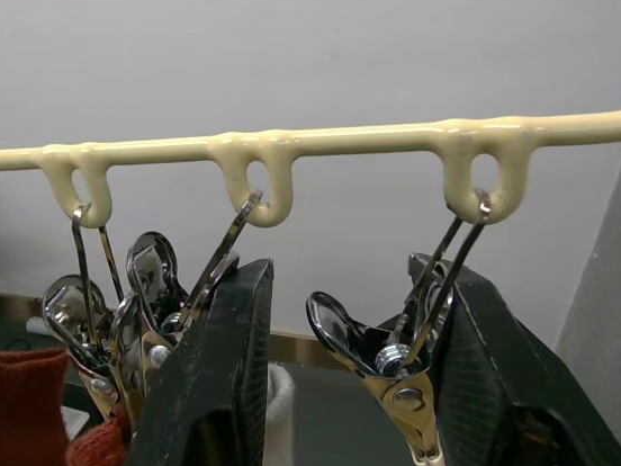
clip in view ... True.
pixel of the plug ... No plug in view.
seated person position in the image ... Not in frame.
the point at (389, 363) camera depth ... 3 inches.
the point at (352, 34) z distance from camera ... 29 inches.
